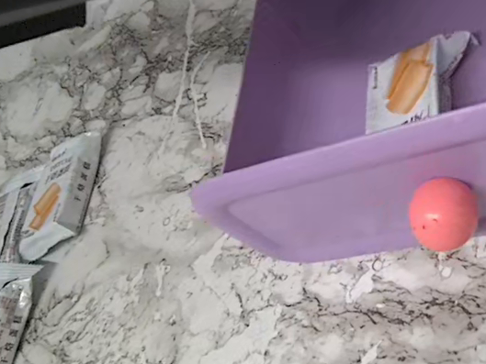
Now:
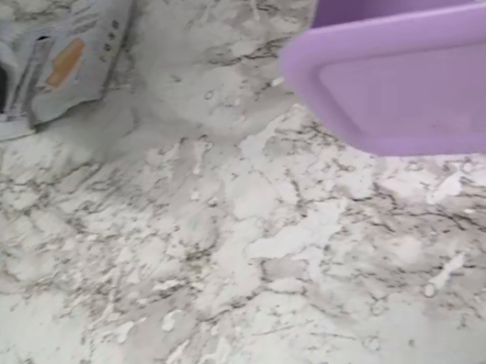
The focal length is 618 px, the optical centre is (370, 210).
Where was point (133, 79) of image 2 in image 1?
[104, 213]
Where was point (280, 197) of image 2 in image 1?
[227, 310]
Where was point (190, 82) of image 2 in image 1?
[151, 211]
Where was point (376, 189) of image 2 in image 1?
[304, 293]
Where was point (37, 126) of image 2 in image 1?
[25, 266]
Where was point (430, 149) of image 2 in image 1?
[345, 253]
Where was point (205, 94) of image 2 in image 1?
[163, 221]
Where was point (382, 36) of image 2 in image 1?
[263, 179]
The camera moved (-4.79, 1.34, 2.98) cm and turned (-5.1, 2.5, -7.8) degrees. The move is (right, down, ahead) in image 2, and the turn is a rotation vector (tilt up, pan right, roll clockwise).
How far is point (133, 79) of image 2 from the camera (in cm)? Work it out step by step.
Same point in image 1: (104, 213)
Lens distortion: small, but non-square pixels can throw off triangulation
Depth by eye ≈ 36.8 cm
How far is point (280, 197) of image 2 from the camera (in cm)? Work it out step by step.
Same point in image 1: (227, 310)
Lens distortion: small, but non-square pixels can throw off triangulation
Depth by eye ≈ 27.7 cm
